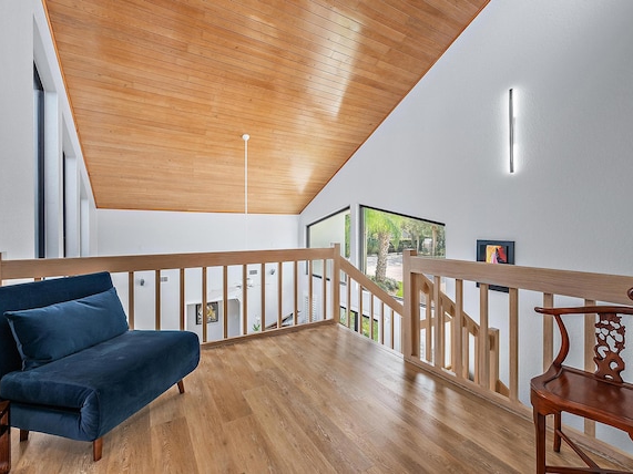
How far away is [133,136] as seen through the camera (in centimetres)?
452

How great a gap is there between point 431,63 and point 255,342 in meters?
3.99

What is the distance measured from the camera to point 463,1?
3.64m

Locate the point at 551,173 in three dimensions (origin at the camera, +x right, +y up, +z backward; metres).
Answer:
(2.28, 0.62, -3.22)

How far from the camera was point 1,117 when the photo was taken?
206 cm

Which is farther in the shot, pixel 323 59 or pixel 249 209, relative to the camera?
pixel 249 209

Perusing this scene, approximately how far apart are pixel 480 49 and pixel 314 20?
75.5 inches

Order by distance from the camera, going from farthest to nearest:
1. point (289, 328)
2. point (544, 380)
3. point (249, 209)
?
point (249, 209)
point (289, 328)
point (544, 380)

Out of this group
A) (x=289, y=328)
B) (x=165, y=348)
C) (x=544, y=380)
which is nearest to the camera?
(x=544, y=380)

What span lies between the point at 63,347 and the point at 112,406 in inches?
18.1

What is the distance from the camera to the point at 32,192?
267 centimetres

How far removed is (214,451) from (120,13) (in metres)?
3.57

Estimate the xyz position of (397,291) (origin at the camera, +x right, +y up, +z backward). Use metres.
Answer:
(1.28, -0.87, -5.34)

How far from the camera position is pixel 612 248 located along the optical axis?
9.28 ft

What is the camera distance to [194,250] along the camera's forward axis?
6.82 metres

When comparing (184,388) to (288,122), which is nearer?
(184,388)

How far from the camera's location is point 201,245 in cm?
688

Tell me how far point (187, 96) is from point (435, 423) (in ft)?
13.5

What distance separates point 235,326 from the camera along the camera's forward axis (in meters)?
8.19

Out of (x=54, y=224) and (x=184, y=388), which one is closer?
(x=184, y=388)

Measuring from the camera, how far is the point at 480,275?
1.98 meters

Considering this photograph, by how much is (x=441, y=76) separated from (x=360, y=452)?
14.0 feet

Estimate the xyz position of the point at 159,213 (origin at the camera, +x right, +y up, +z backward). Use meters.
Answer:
(-2.89, 0.44, -6.46)
